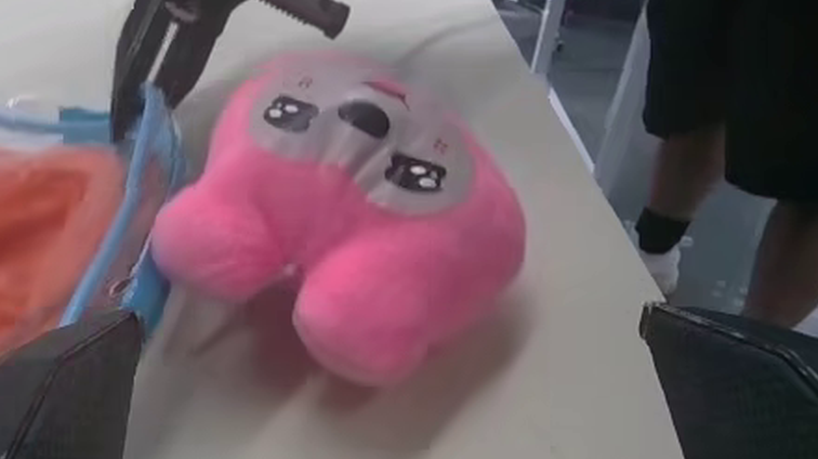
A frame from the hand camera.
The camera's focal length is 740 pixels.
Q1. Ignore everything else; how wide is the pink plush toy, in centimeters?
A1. 8.7

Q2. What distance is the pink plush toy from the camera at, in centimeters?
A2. 18.3

